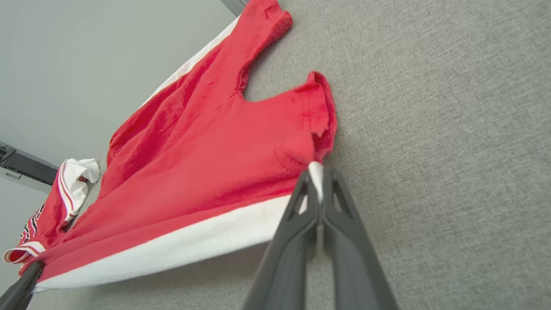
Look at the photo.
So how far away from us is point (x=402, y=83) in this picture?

16.9 centimetres

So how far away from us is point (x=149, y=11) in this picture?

76.1 centimetres

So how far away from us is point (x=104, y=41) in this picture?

82.5 centimetres

